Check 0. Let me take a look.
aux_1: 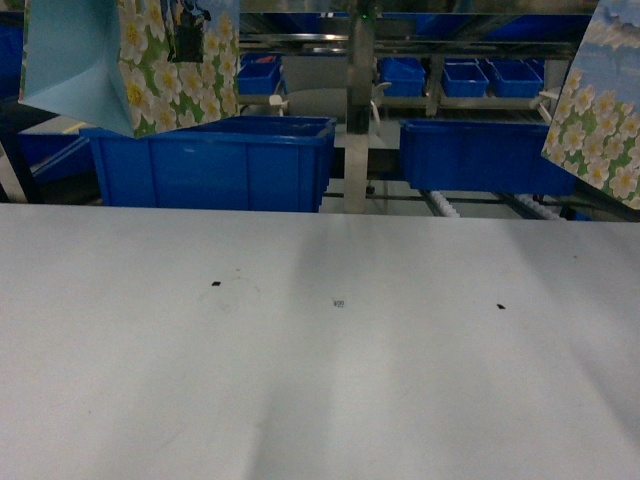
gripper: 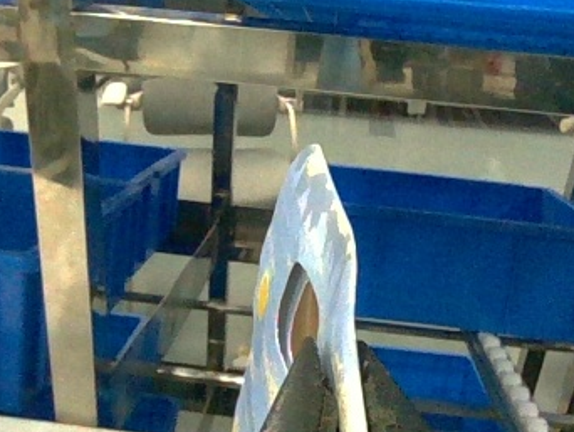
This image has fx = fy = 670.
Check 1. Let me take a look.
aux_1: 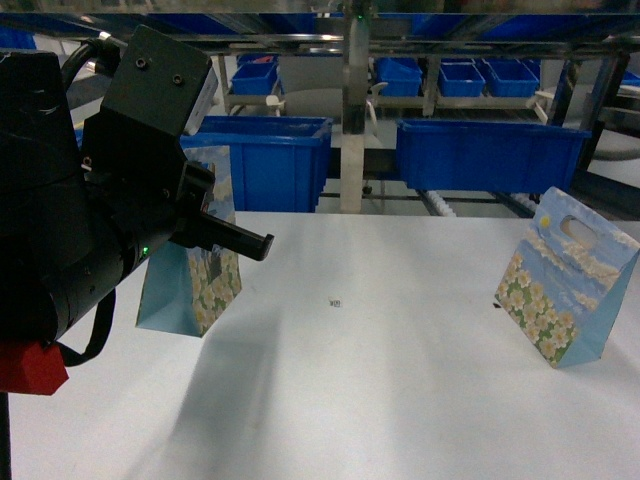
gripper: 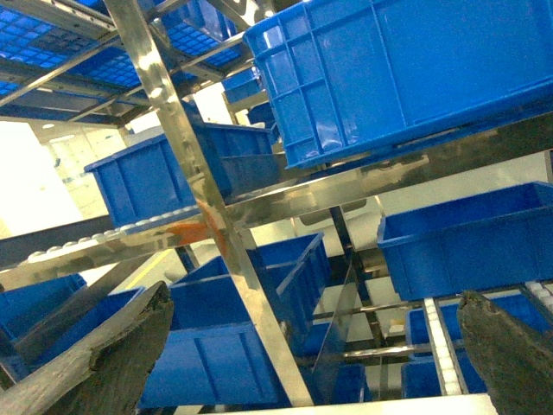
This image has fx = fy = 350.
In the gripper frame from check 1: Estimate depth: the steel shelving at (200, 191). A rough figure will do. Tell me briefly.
I'd estimate 429 mm.
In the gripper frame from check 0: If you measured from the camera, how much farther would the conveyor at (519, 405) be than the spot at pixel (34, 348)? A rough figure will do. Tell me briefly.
by 147 mm
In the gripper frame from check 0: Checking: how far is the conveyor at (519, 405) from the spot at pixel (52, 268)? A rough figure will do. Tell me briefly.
Just about 563 mm.
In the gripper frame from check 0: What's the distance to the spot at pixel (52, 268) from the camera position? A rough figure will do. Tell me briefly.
513 mm or so.
